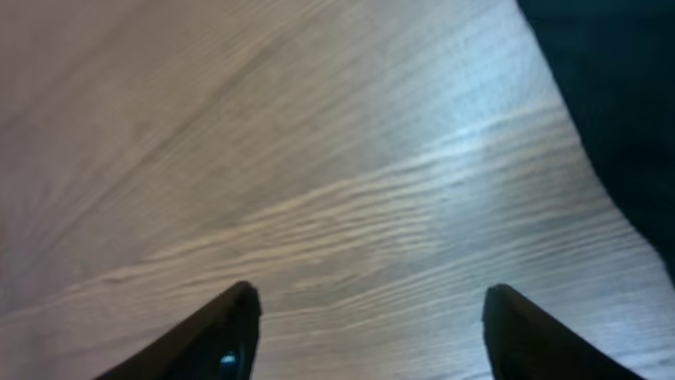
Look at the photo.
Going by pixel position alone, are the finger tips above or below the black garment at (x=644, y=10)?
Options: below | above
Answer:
below
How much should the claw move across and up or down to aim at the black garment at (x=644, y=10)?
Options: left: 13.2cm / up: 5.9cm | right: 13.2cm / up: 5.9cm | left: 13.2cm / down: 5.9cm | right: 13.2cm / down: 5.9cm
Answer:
right: 13.2cm / up: 5.9cm
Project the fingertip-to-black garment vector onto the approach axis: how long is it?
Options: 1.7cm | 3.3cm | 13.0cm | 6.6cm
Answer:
13.0cm
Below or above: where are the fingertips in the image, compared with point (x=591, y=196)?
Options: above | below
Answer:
below
